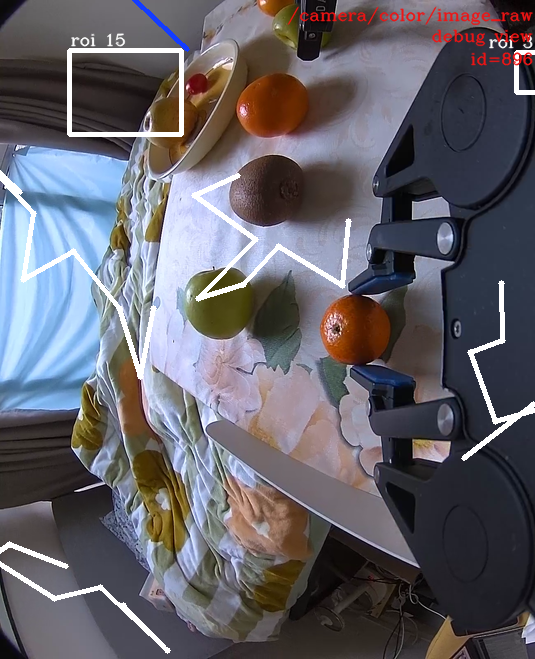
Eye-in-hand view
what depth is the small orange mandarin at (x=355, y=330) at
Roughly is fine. 14 centimeters
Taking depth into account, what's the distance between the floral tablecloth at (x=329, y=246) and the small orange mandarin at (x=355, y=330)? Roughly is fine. 7 centimeters
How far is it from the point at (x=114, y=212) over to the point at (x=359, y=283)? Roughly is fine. 160 centimeters
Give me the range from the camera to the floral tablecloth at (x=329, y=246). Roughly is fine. 19 centimeters
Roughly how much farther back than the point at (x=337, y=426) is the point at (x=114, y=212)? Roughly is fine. 112 centimeters
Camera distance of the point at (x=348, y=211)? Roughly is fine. 18 centimeters
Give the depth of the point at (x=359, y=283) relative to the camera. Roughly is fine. 13 centimeters
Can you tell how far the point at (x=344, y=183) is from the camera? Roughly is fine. 18 centimeters
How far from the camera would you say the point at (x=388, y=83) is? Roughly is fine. 15 centimeters
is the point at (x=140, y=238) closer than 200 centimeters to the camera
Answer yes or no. yes
